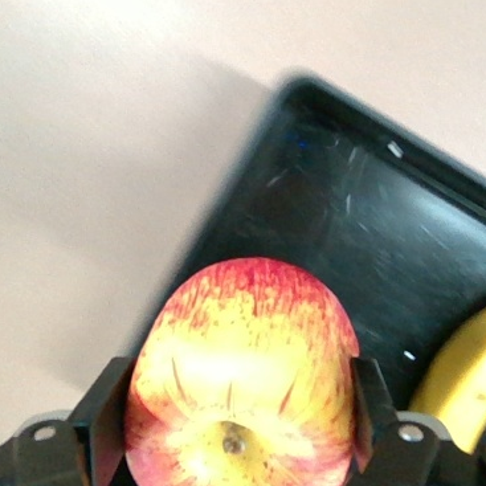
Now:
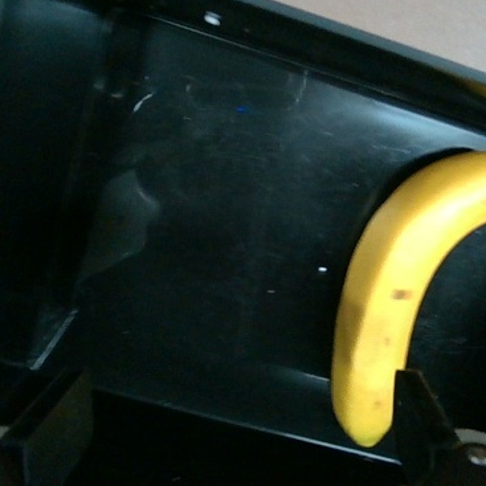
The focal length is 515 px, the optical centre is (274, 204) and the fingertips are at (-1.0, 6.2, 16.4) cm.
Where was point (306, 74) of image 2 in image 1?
[437, 195]
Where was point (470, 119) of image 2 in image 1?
out of view
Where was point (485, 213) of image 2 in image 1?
out of view
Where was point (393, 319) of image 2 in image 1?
[470, 416]
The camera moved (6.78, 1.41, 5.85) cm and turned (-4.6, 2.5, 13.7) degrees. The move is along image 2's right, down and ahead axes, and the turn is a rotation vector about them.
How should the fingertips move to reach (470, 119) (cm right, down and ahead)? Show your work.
Same point in image 1: out of view, so can't triangulate
Depth ≈ 27.6 cm
Right of the camera = (x - centre x) × depth / focal length = (470 - 274) × 27.6 / 515 = 10.5 cm
Down from the camera = (y - centre y) × depth / focal length = (119 - 204) × 27.6 / 515 = -4.6 cm
From the fingertips = (right, down, depth) - fingertips = (10.5, -4.6, 27.6) - (-1.0, 6.2, 16.4) = (11.5, -10.8, 11.2) cm
Would closing now pinch that exact spot? no
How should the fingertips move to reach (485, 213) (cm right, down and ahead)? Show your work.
Same point in image 1: out of view, so can't triangulate
Depth ≈ 26.3 cm
Right of the camera = (x - centre x) × depth / focal length = (485 - 274) × 26.3 / 515 = 10.8 cm
Down from the camera = (y - centre y) × depth / focal length = (213 - 204) × 26.3 / 515 = 0.5 cm
From the fingertips = (right, down, depth) - fingertips = (10.8, 0.5, 26.3) - (-1.0, 6.2, 16.4) = (11.8, -5.7, 9.9) cm
Would closing now pinch that exact spot? no
